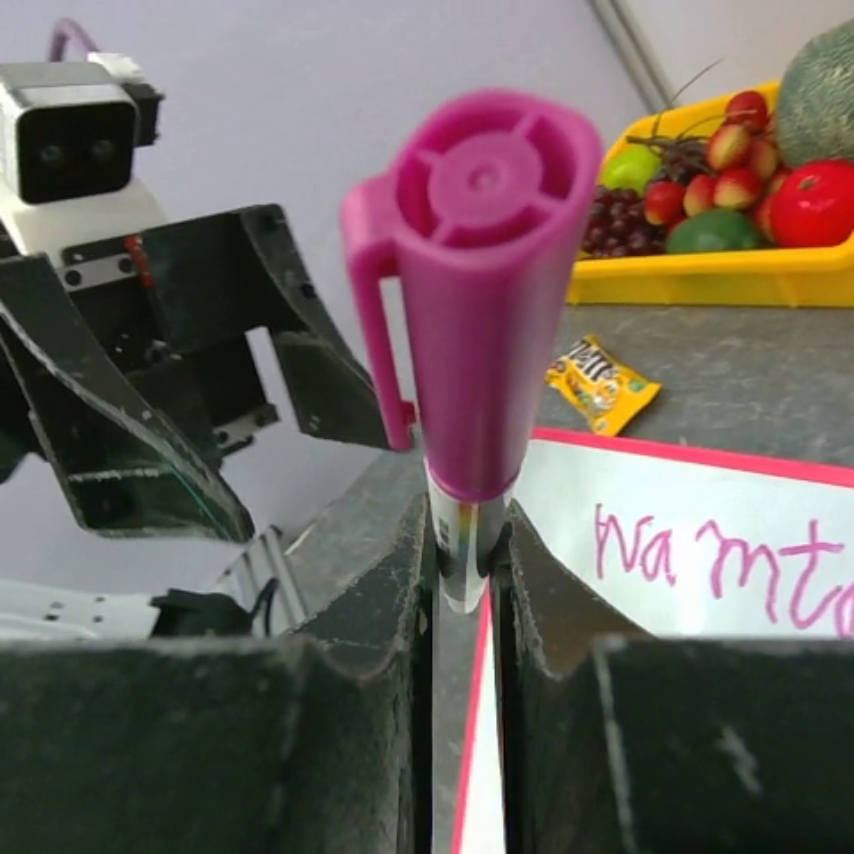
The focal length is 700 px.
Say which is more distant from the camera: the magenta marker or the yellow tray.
The yellow tray.
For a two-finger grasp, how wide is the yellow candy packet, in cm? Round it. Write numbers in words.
Five centimetres.
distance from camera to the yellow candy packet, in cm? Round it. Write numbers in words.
Fifty-eight centimetres.
